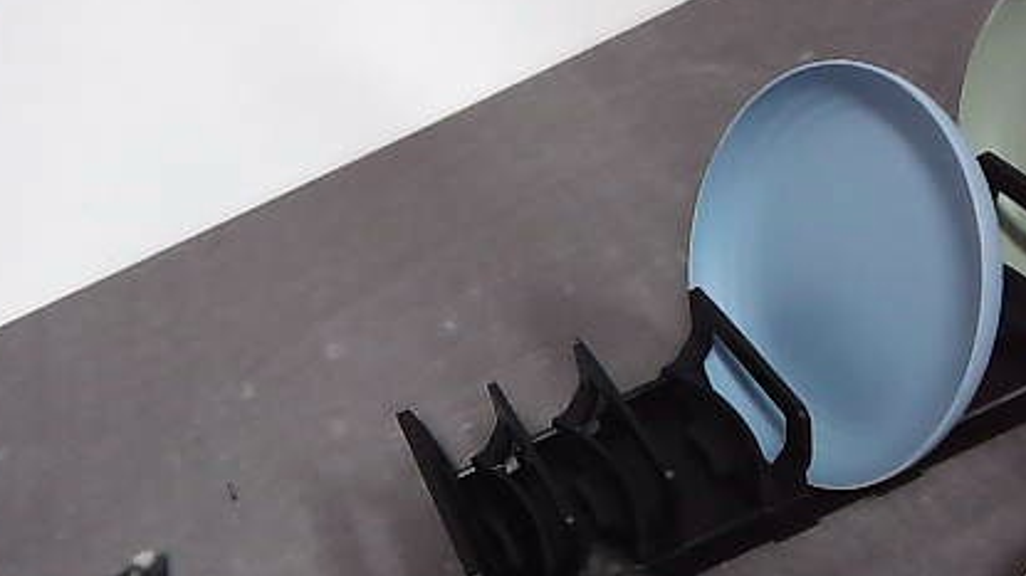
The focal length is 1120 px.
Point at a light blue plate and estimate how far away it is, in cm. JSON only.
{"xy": [844, 243], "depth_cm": 54.6}
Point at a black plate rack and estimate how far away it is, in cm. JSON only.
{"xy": [636, 483], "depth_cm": 59.2}
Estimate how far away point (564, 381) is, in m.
0.68
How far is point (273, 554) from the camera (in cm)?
66.3
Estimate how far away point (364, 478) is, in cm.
68.0
